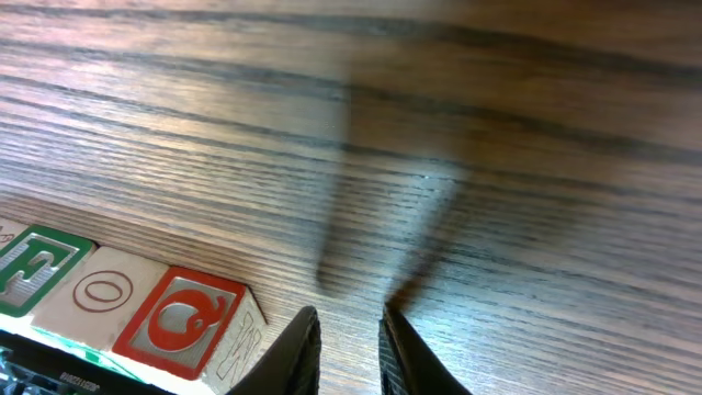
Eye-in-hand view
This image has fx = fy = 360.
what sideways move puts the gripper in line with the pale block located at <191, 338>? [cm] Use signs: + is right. -4.4
